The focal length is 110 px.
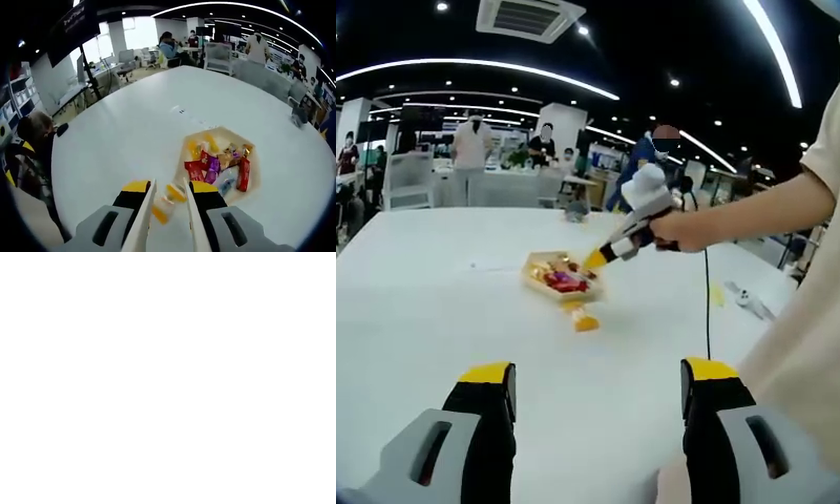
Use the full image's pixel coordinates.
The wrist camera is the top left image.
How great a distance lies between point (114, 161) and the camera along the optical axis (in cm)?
27.4

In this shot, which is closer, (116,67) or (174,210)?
(174,210)

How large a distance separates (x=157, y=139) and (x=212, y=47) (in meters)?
1.818

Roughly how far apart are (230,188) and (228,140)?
135mm

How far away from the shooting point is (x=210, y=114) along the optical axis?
38.1cm

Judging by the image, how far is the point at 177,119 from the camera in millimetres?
372

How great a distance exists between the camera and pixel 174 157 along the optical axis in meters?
0.274

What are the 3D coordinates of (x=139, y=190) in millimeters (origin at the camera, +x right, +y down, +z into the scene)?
(-25, 49, 77)

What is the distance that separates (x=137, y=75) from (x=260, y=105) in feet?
12.022

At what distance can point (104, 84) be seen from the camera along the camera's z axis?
2100 mm

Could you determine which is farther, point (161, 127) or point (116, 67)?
point (116, 67)

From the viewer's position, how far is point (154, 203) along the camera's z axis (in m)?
0.183

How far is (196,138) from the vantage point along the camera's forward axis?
27.7 centimetres

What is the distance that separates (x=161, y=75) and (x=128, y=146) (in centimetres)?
61.6

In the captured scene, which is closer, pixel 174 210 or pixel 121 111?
pixel 174 210

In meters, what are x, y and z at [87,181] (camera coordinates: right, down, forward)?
(-0.234, 0.146, 0.228)

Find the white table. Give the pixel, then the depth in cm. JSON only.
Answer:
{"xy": [115, 142], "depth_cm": 32.6}

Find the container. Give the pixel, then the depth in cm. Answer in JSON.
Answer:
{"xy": [223, 166], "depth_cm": 21.4}

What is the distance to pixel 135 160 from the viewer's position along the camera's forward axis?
0.900ft
